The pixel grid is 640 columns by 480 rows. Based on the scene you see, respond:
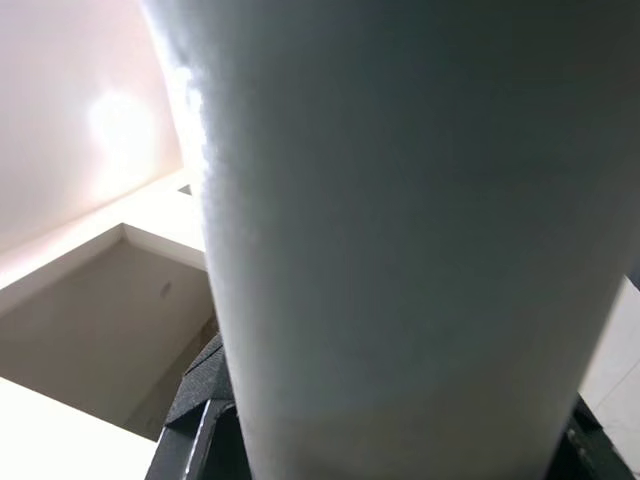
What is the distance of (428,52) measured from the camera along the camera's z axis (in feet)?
0.152

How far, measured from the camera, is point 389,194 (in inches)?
1.99

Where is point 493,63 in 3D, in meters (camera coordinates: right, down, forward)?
(0.020, -0.020, 0.047)

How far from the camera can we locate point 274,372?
0.068 metres

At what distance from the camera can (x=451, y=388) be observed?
6.3cm

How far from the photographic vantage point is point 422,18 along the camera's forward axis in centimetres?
4.6

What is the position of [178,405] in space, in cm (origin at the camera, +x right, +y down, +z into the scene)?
(-2.7, 3.2, 7.8)

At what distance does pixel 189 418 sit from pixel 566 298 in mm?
64

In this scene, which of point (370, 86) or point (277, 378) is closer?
point (370, 86)

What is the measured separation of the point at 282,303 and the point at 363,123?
0.095ft

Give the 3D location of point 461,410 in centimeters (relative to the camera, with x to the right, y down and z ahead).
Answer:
(2.3, 2.8, 6.5)

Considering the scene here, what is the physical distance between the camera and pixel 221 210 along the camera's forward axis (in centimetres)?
6.1

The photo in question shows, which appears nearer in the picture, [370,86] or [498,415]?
[370,86]

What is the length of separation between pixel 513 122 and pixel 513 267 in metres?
0.019

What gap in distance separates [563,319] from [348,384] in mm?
34

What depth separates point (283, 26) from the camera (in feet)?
0.155

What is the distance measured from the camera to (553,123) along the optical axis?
0.048m

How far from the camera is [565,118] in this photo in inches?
1.91

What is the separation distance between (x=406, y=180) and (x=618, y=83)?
2.8 centimetres

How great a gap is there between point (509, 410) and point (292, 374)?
3.7 centimetres
